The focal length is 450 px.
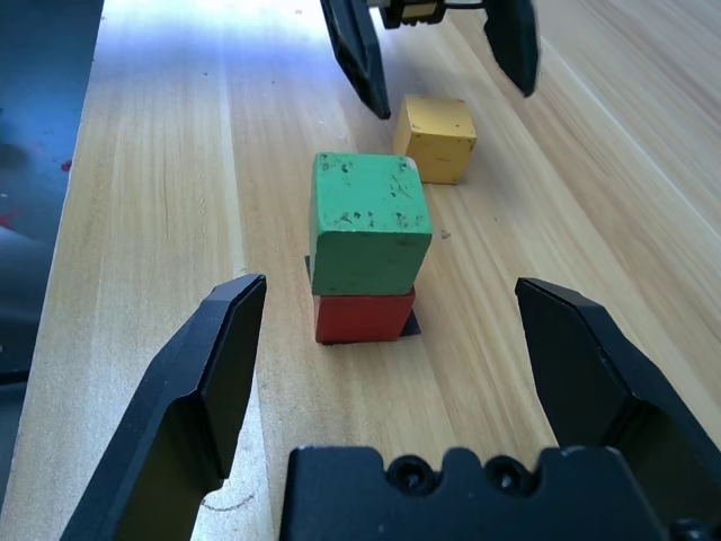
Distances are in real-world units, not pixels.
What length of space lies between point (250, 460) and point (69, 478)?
65 millimetres

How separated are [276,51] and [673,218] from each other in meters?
0.319

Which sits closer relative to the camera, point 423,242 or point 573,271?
point 423,242

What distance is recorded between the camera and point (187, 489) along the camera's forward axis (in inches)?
3.22

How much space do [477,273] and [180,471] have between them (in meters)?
0.201

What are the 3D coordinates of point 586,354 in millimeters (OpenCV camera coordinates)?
(50, 18, 95)

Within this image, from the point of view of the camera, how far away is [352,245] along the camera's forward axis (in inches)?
6.06

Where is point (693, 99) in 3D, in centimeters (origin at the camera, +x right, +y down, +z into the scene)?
(30.9, -15.6, 40.2)

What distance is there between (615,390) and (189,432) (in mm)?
80

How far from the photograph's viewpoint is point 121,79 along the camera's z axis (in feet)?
1.019

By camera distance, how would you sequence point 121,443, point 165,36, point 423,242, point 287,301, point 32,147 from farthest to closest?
point 32,147, point 165,36, point 287,301, point 423,242, point 121,443

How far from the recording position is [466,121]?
270mm

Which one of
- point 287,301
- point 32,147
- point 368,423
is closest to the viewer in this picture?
point 368,423

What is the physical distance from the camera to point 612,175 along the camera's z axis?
0.321 meters

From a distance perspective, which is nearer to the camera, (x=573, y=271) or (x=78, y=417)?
(x=78, y=417)

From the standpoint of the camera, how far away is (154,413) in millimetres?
75

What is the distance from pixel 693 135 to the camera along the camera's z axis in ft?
1.202

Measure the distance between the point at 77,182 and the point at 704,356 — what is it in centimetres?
35.7

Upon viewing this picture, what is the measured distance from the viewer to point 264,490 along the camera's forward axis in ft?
0.558

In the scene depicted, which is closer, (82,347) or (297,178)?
(82,347)

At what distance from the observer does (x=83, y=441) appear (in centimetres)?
17.1

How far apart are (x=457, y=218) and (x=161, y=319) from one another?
0.579 feet

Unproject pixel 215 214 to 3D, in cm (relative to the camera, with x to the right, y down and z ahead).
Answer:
(-7.8, -3.1, 25.0)
